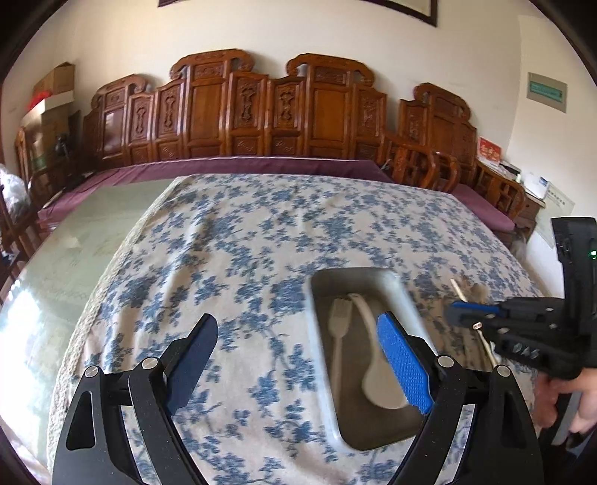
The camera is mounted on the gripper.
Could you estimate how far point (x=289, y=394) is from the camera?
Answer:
Around 8.2 inches.
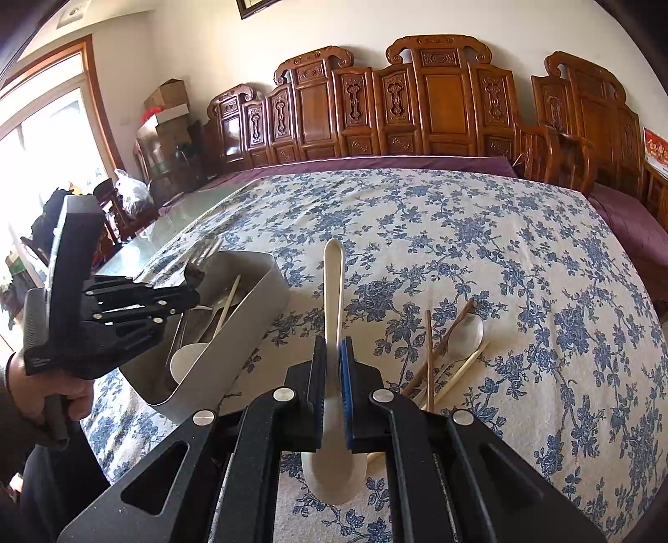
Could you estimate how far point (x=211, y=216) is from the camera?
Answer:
Around 24.7 inches.
